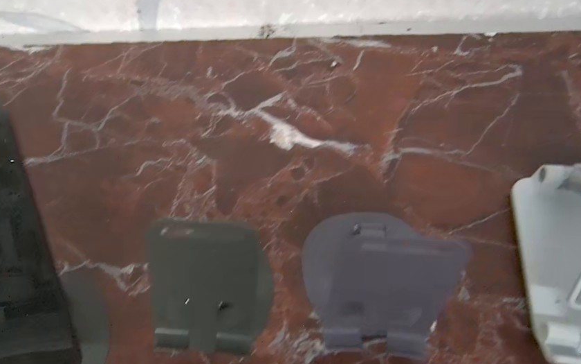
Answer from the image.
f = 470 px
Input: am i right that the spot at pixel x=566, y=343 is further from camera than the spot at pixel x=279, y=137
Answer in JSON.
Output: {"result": false}
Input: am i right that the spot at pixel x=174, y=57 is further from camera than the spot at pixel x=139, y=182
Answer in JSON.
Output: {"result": true}
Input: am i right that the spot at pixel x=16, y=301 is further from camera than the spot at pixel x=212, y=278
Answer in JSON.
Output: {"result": false}
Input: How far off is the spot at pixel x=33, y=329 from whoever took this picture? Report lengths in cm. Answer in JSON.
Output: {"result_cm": 20.4}
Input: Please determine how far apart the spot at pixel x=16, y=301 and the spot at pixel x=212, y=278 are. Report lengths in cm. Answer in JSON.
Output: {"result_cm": 10.0}
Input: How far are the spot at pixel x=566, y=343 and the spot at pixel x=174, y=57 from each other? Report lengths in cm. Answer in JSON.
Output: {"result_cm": 34.2}
